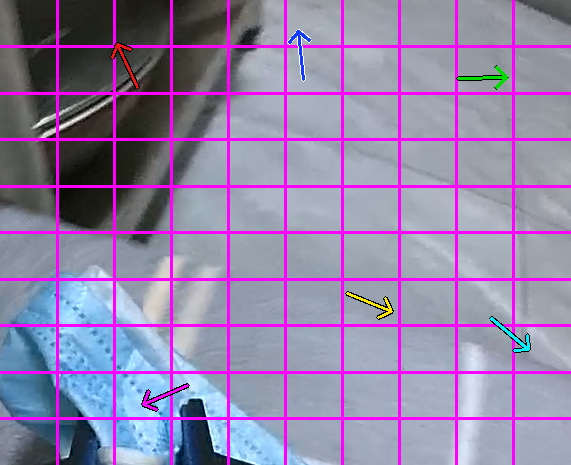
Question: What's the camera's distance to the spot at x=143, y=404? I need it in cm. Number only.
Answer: 11.2

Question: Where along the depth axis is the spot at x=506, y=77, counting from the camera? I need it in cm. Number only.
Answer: 86.4

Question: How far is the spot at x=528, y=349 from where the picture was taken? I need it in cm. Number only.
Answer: 51.6

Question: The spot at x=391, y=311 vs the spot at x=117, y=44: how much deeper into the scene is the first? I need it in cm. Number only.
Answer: 17.9

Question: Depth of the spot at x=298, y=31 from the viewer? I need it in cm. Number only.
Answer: 82.6

